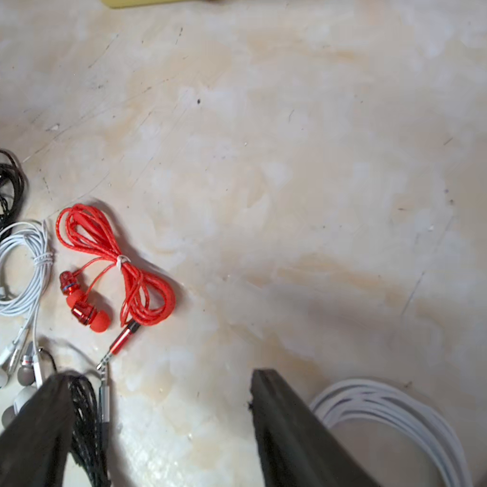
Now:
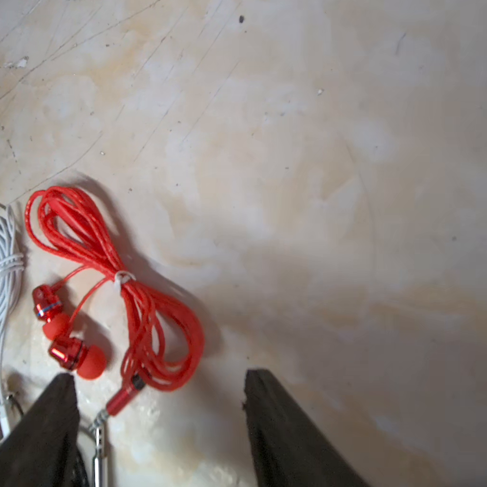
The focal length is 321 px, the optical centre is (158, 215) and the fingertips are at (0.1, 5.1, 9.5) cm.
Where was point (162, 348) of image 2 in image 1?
[147, 303]
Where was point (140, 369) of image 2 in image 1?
[132, 315]
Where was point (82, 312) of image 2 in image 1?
[93, 290]
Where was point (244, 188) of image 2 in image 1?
[201, 203]
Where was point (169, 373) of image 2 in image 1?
[153, 314]
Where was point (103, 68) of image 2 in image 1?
[111, 131]
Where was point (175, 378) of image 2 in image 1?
[156, 316]
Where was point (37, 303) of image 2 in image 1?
[62, 282]
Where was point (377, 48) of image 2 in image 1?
[277, 118]
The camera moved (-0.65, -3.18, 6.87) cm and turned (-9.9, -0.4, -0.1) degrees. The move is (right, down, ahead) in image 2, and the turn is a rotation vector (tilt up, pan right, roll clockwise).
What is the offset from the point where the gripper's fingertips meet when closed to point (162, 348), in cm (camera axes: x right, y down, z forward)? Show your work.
In image 1: (147, 303)
Lens distortion: small
With the camera's turn undone = (147, 303) rotated by (9.9, 0.4, 0.1) degrees = (149, 245)
Shift in y = 245 - 348 = -103 px
Pixels from centre = 245 - 215 = 30 px
Depth = (focal length · move down - pixels from centre · move ahead) / shift = (321 · (-3.18) - 30 · 6.87) / (-103) = (-1020.78 - 206.1) / (-103) = -1226.88 / (-103) = 11.9 cm
Right of the camera ≈ 0.1 cm
Down from the camera ≈ 4.6 cm
From the fingertips = (right, down, depth) - fingertips = (0.1, 4.6, 11.9) - (0.1, 5.1, 9.5) = (0.0, -0.5, 2.4) cm
Is that point where the fingertips would close? no
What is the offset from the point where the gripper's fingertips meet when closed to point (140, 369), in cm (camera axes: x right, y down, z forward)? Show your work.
In image 1: (132, 315)
Lens distortion: small
With the camera's turn undone = (132, 315) rotated by (9.9, 0.4, 0.1) degrees = (135, 257)
Shift in y = 257 - 369 = -112 px
Pixels from centre = 257 - 215 = 42 px
Depth = (focal length · move down - pixels from centre · move ahead) / shift = (321 · (-3.18) - 42 · 6.87) / (-112) = (-1020.78 - 288.54) / (-112) = -1309.32 / (-112) = 11.7 cm
Right of the camera ≈ -0.7 cm
Down from the camera ≈ 5.3 cm
From the fingertips = (right, down, depth) - fingertips = (-0.7, 5.3, 11.7) - (0.1, 5.1, 9.5) = (-0.8, 0.2, 2.2) cm
Is that point where the fingertips would close? no
